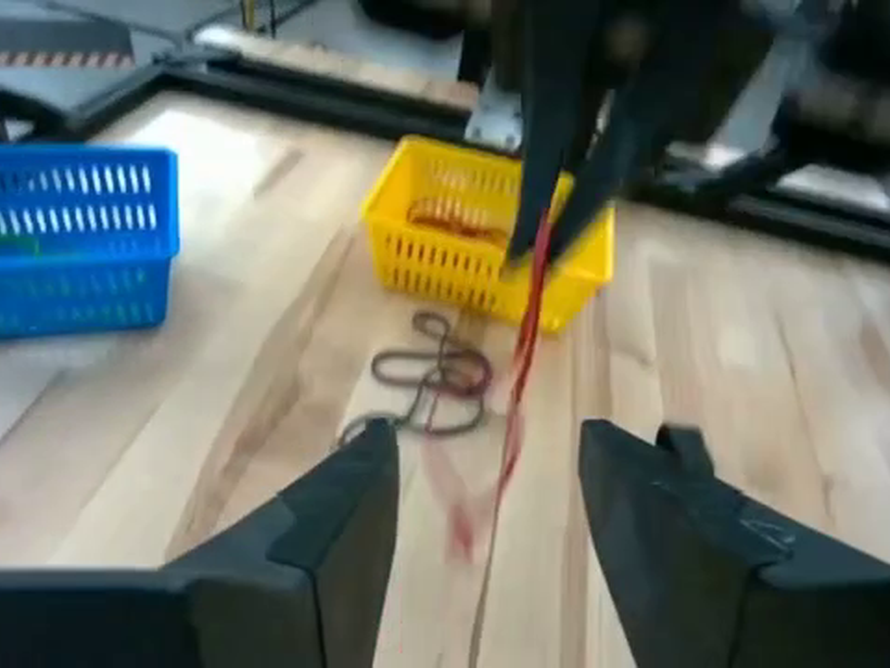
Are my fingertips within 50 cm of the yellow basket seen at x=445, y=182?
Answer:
Yes
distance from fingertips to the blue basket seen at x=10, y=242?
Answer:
Approximately 37.2 cm
